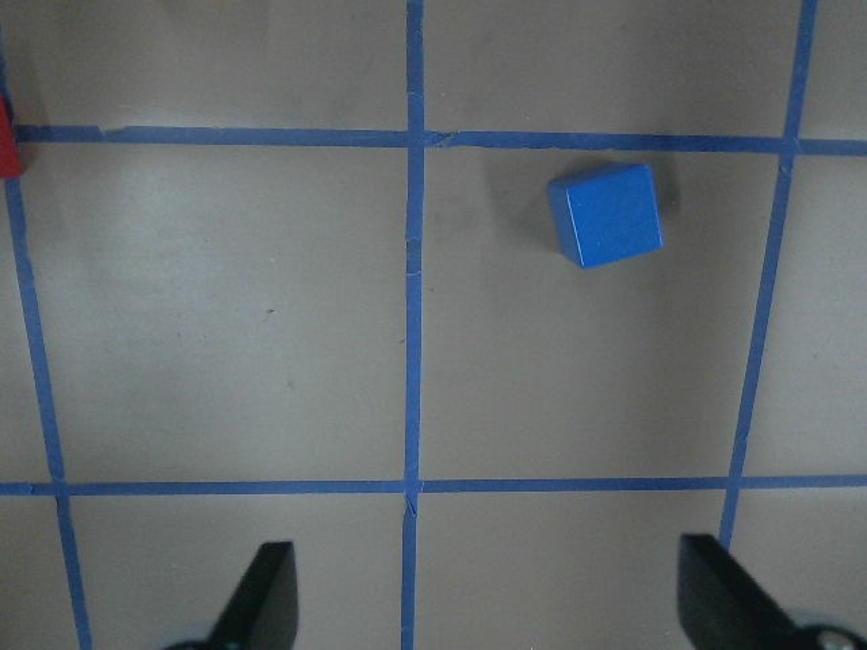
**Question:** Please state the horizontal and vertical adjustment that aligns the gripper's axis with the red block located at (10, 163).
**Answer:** 0.268m left and 0.130m up

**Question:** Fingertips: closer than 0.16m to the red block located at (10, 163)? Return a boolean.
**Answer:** false

